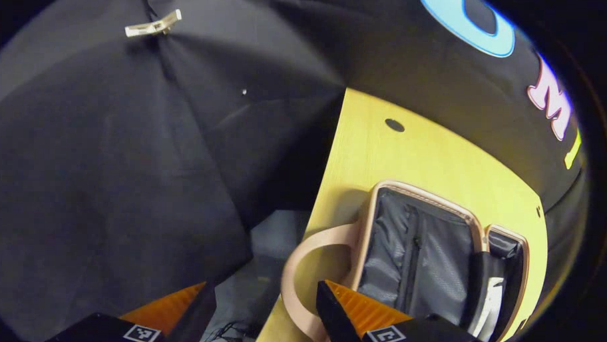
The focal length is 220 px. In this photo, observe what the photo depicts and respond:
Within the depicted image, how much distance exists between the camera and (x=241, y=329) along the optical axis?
2.234 feet

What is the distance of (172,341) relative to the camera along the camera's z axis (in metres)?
0.046

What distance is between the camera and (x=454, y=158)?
48.0 centimetres

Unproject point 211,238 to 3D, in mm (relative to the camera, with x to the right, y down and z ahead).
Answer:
(-231, 192, 486)

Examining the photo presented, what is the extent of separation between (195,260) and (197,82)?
476 millimetres

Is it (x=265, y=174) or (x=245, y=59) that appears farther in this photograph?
(x=265, y=174)

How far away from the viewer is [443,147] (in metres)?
0.497

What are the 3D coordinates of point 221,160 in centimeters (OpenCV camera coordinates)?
(-19.5, -3.2, 49.0)

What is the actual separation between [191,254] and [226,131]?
35.1 cm

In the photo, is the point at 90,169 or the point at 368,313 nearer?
the point at 368,313

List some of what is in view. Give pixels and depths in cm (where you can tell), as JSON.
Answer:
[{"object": "suitcase", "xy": [368, 226], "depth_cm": 20.5}, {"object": "clip", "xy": [153, 25]}]

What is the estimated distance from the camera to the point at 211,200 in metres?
0.451

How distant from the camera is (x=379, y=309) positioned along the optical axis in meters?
0.087

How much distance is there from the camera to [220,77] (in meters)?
0.388

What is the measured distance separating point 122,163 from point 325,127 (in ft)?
1.968

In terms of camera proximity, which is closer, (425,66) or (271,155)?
(425,66)

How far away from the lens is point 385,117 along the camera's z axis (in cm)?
51.2

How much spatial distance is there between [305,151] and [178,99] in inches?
20.10
